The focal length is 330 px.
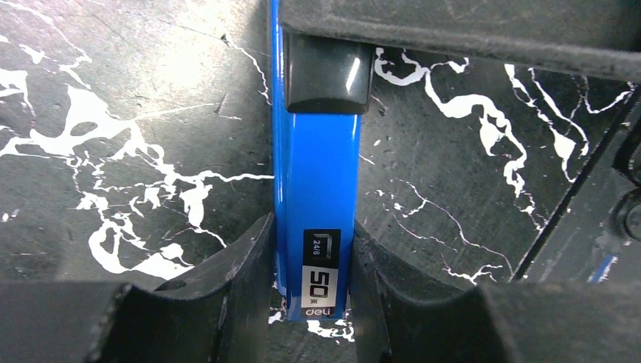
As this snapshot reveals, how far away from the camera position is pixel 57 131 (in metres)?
0.121

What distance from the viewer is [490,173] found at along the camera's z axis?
0.624ft

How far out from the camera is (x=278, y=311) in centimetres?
16.2

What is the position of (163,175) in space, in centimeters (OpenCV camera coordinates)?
(-6.3, -0.4, 13.5)

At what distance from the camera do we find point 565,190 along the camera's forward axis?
214mm

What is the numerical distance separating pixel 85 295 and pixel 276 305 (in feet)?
0.449

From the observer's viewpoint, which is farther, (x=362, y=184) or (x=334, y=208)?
(x=362, y=184)

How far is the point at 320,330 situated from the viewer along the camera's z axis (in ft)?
0.563

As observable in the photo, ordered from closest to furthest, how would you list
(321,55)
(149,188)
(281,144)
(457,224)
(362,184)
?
(321,55) < (281,144) < (149,188) < (362,184) < (457,224)

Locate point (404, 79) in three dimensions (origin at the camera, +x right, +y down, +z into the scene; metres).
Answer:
(0.045, -0.052, 0.162)

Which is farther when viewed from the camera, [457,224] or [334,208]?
[457,224]

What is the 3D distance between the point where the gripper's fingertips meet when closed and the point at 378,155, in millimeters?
50

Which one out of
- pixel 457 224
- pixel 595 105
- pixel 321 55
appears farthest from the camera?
pixel 595 105

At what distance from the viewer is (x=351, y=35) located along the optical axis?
0.077 m

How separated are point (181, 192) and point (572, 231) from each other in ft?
0.827

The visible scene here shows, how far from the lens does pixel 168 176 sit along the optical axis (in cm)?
13.6

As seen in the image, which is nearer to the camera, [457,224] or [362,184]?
[362,184]

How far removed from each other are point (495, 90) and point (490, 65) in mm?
14

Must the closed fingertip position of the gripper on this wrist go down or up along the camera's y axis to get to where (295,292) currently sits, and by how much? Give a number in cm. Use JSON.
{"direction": "down", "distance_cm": 2.3}

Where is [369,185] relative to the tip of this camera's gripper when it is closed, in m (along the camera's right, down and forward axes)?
(0.030, -0.017, 0.017)

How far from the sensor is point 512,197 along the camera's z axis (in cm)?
19.9

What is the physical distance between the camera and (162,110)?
0.131 m

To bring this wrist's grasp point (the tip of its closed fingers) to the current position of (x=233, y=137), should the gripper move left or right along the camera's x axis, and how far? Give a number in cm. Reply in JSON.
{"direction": "left", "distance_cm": 3.3}

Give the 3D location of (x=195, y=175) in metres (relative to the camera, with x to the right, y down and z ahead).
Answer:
(-0.051, -0.004, 0.139)

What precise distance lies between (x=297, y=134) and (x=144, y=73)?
0.072 m

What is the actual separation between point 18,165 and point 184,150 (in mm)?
58
